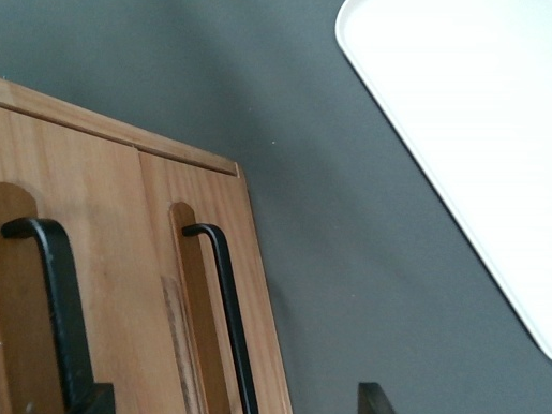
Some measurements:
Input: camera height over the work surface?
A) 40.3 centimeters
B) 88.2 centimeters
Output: A
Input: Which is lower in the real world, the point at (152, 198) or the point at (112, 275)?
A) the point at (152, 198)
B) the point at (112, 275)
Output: A
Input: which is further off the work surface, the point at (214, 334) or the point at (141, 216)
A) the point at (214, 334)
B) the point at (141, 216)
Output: B
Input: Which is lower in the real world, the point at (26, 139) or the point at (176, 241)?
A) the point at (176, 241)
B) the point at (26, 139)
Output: A
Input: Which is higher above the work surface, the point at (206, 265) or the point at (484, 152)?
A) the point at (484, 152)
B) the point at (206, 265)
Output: B
